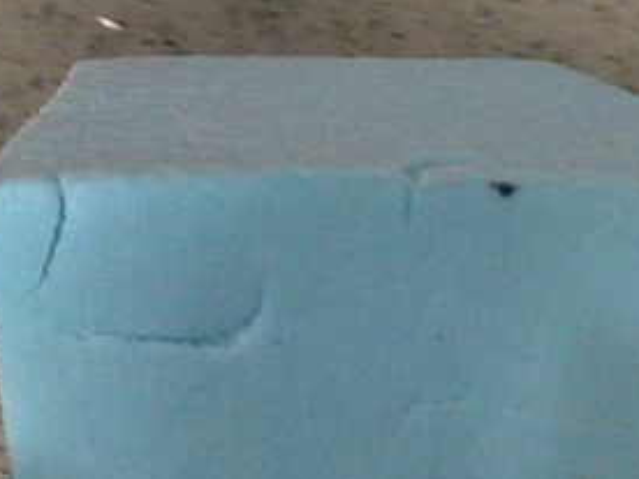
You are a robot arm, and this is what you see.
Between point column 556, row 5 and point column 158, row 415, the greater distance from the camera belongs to point column 556, row 5.
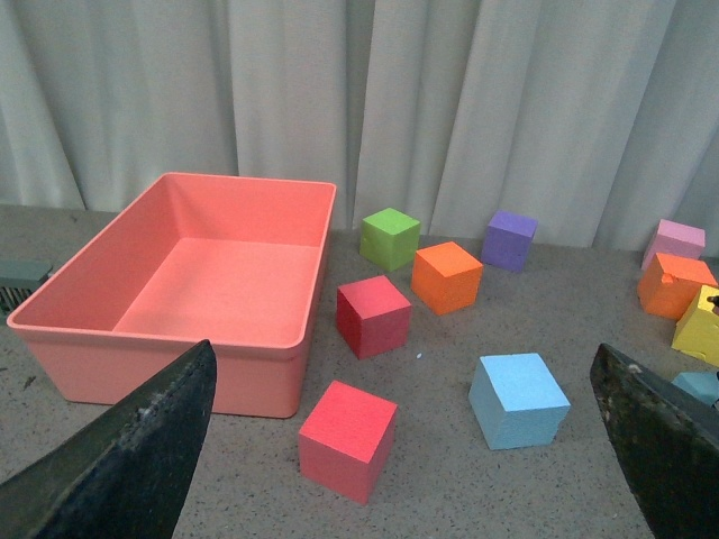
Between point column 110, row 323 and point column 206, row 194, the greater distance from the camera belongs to point column 206, row 194.
